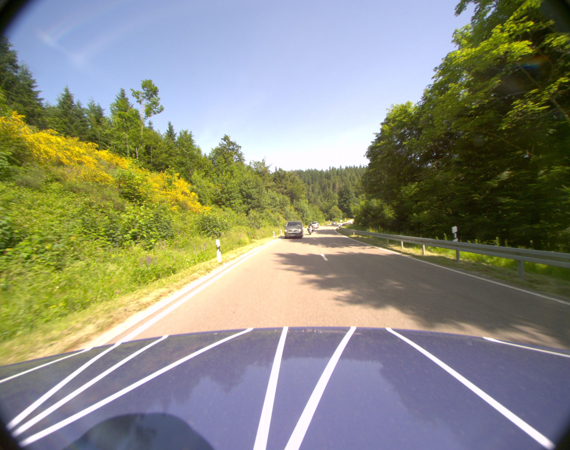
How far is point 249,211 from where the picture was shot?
3876cm

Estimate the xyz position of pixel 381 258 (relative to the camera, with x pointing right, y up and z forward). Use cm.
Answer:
(447, -144, 935)

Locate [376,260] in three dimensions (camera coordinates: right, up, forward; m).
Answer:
(4.00, -1.47, 8.85)

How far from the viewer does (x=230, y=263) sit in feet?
29.4

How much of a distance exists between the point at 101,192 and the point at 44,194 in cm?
236

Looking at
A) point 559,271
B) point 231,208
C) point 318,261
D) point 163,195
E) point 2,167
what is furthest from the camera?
point 231,208

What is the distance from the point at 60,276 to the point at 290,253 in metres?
8.72

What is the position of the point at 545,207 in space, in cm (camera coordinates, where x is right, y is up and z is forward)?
(1148, 88, 884)

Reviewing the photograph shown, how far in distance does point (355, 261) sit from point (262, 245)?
29.0 ft

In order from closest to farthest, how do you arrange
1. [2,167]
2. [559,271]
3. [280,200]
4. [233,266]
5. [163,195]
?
1. [559,271]
2. [233,266]
3. [2,167]
4. [163,195]
5. [280,200]

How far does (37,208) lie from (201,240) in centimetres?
752

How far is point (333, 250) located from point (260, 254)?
4.48 meters

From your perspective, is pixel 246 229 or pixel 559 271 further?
pixel 246 229

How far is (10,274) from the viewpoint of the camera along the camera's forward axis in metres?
4.58

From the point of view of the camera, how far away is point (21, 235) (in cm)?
639

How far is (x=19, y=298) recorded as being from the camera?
403 centimetres

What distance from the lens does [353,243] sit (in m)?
16.0

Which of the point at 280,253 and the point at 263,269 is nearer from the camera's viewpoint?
the point at 263,269

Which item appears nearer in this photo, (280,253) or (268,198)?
(280,253)

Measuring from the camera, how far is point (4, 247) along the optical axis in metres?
5.72

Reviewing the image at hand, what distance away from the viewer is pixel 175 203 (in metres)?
20.4

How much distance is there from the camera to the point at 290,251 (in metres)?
12.1

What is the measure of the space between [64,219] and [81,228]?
8.32 feet
